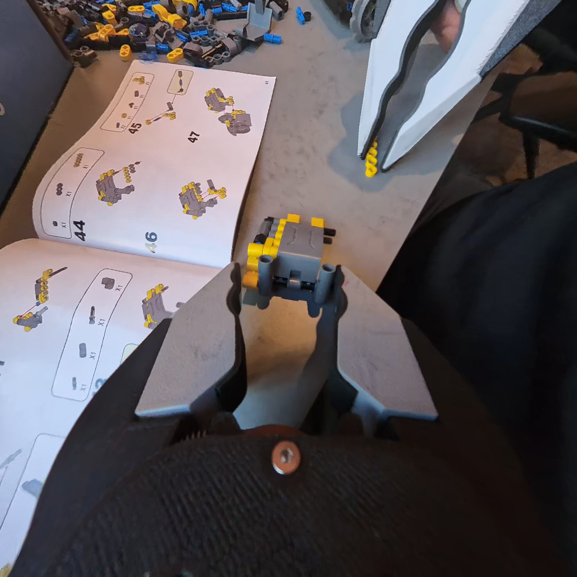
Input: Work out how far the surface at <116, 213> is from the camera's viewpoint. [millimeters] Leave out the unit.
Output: 152
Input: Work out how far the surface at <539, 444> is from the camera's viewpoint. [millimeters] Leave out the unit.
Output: 97
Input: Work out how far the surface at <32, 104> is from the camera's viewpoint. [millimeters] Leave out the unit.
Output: 176
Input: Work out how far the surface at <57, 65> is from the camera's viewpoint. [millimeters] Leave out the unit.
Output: 192
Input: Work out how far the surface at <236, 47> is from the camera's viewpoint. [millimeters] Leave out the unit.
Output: 213
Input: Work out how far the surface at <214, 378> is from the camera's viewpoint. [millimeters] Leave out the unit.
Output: 70
